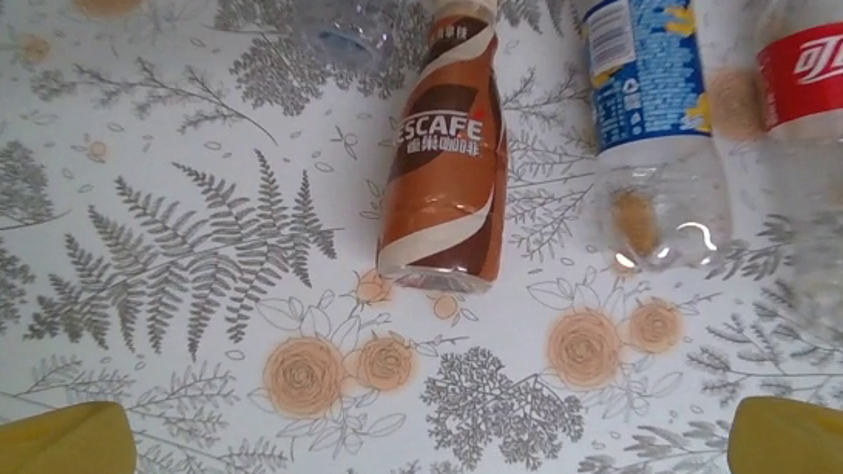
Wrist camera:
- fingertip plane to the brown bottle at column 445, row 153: 184 millimeters
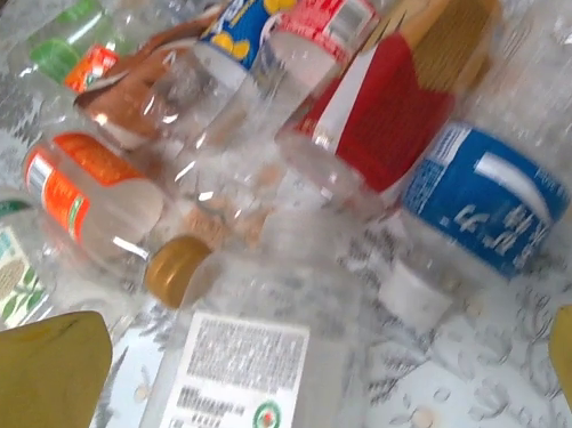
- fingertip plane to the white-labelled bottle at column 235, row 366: 65 millimeters
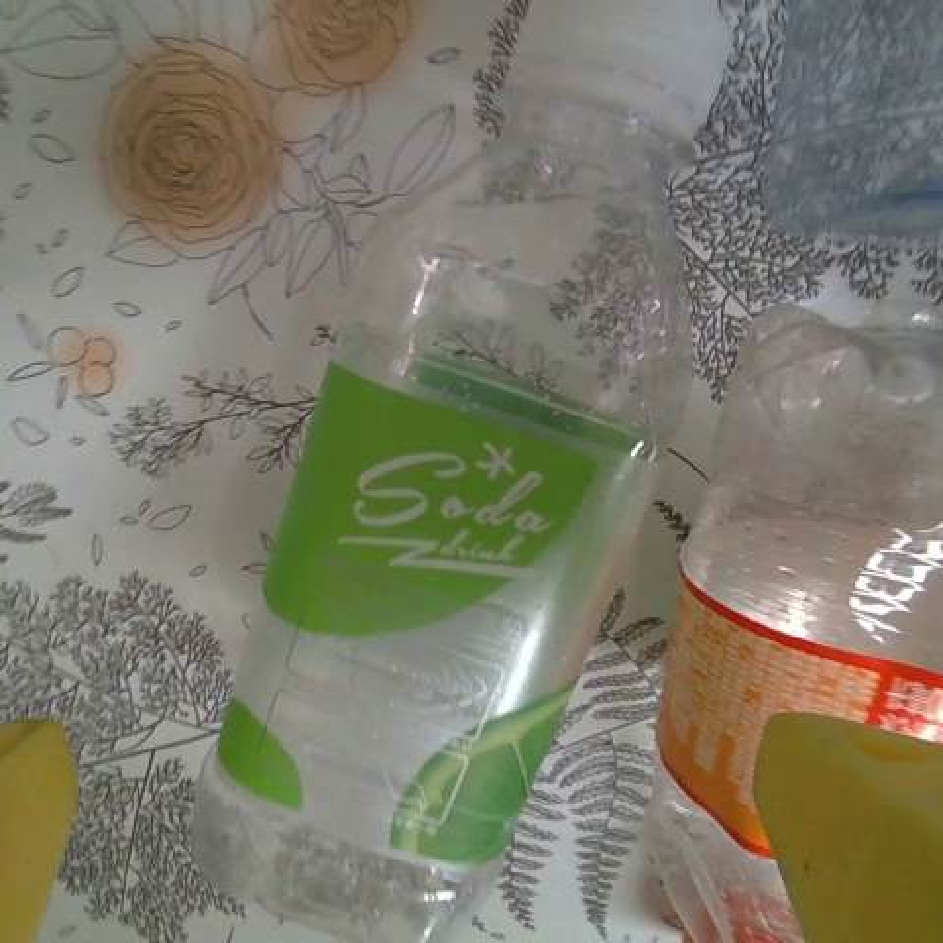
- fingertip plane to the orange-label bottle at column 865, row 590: 25 millimeters
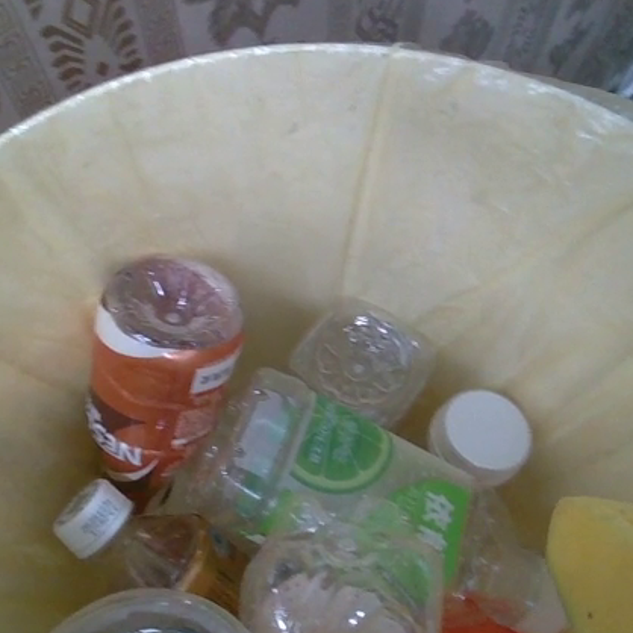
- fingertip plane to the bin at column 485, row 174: 127 millimeters
